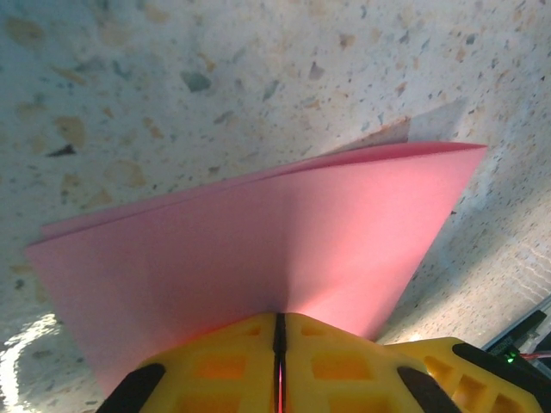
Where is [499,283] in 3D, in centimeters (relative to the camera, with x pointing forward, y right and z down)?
(22.0, 14.9, 5.1)

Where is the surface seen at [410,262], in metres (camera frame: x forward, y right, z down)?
(0.115, 0.046, 0.020)

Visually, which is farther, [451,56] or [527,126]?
[527,126]

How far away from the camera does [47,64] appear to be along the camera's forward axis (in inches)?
1.49

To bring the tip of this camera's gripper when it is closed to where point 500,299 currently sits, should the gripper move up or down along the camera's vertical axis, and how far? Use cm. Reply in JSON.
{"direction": "down", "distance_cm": 3.7}

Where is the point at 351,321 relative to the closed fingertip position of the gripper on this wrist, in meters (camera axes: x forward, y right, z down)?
(0.024, 0.025, 0.006)

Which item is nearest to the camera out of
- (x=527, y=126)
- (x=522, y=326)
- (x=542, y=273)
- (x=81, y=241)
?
(x=81, y=241)

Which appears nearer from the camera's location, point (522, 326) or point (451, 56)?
point (451, 56)

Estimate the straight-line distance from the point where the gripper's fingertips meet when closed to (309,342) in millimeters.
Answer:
24

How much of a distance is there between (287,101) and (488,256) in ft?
0.538

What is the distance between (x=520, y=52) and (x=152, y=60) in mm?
94

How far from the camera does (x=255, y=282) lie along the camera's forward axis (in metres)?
0.077

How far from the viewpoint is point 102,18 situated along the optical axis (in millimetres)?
38

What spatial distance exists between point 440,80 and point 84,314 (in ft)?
0.287

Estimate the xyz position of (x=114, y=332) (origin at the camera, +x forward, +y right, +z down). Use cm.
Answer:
(6.4, -3.1, 2.4)

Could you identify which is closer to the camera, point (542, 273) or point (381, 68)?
point (381, 68)

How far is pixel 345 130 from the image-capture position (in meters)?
0.068

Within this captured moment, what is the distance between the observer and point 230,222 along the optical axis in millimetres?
64

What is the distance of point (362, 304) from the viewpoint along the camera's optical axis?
0.371ft

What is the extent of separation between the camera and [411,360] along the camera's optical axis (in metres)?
0.064

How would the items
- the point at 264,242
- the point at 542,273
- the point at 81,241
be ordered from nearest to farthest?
1. the point at 81,241
2. the point at 264,242
3. the point at 542,273

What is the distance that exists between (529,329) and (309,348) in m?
0.452

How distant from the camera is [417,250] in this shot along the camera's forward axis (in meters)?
0.112

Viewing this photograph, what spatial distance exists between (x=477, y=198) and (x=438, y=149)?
5.1cm

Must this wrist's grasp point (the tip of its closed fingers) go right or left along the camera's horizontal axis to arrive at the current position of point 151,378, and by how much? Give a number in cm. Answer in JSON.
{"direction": "left", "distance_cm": 2.3}

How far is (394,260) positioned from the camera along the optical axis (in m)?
0.107

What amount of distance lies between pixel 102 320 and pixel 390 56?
0.074 meters
